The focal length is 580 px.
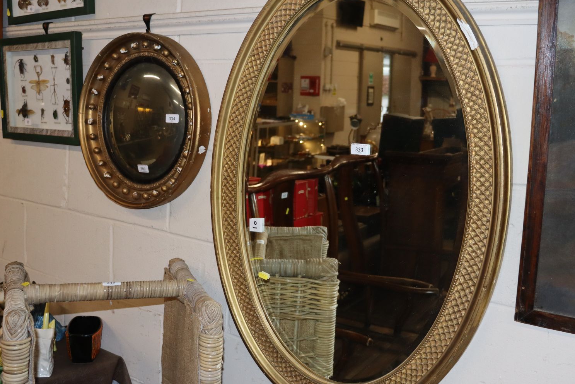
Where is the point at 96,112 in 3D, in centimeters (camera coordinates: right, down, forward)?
(-56, -23, 169)

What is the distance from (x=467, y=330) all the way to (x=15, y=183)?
166 cm

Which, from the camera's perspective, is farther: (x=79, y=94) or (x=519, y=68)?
(x=79, y=94)

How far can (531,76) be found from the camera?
1.01m

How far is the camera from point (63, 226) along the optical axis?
1905mm

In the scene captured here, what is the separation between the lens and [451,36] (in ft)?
3.43

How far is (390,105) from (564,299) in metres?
0.47

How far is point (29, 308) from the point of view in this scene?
1.24m

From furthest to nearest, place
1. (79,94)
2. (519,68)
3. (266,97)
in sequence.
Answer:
(79,94)
(266,97)
(519,68)

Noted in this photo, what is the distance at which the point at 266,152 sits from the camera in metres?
1.33

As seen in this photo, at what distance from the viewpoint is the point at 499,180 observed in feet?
3.32

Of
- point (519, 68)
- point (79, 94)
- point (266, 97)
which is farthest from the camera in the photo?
point (79, 94)

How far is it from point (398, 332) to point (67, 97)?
1.25m

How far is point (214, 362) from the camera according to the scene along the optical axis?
1194 mm

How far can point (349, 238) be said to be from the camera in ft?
4.00

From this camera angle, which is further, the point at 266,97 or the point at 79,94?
the point at 79,94

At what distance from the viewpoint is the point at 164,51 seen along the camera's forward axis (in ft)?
4.91

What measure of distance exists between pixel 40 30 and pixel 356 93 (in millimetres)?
1256

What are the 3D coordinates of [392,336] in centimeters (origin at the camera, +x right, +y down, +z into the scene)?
(21, 29, 116)

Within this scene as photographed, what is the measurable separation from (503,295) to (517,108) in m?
0.35

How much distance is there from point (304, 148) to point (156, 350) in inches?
32.8

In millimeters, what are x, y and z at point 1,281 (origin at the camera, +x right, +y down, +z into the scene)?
(-1056, 330, 2160)
